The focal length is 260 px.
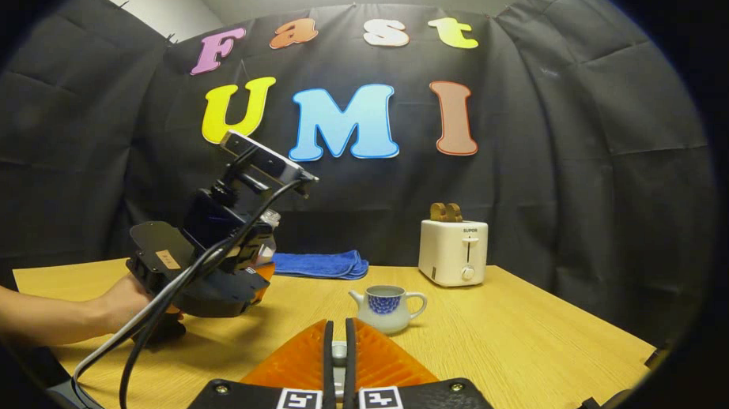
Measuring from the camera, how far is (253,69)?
833 millimetres

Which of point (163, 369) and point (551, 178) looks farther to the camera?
point (551, 178)

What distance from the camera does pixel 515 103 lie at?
2.487 feet

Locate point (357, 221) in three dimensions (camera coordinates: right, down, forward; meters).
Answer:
(-0.020, 0.059, 0.766)

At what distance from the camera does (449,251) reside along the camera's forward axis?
52.4cm

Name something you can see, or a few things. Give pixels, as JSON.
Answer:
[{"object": "lid", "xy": [339, 352]}]

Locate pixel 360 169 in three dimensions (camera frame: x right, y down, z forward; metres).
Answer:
(-0.010, -0.123, 0.769)

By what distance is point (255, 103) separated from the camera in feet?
2.623

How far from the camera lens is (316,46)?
0.838 m

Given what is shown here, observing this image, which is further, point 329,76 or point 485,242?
point 329,76

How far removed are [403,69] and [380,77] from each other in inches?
3.98

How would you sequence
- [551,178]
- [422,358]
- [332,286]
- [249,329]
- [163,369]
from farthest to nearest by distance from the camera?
1. [551,178]
2. [332,286]
3. [249,329]
4. [422,358]
5. [163,369]

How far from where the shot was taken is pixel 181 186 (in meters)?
0.745

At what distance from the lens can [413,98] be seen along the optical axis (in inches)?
30.86

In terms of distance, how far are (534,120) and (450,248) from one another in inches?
26.99

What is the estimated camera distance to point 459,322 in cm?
34.2

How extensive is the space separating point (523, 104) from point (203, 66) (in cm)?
137.3

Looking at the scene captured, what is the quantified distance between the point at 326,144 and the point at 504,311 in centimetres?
70.5
